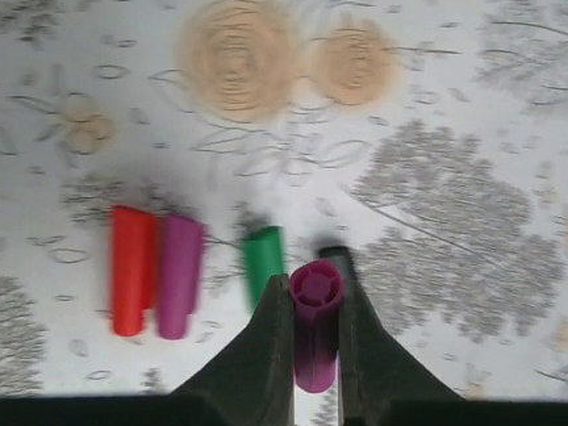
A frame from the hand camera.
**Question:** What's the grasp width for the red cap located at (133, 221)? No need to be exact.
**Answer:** The real width of the red cap located at (133, 221) is roughly 13 millimetres.

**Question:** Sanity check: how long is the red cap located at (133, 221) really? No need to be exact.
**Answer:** The true length of the red cap located at (133, 221), not its pixel size, is 40 millimetres.

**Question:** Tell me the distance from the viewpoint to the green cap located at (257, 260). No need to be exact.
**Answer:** The camera sees the green cap located at (257, 260) at a depth of 194 millimetres.

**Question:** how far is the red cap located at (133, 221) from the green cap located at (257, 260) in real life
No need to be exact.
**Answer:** A straight line from the green cap located at (257, 260) to the red cap located at (133, 221) would be 44 millimetres long.

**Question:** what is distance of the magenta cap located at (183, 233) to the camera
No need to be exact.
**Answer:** Seen from the camera, the magenta cap located at (183, 233) lies at a depth of 175 millimetres.

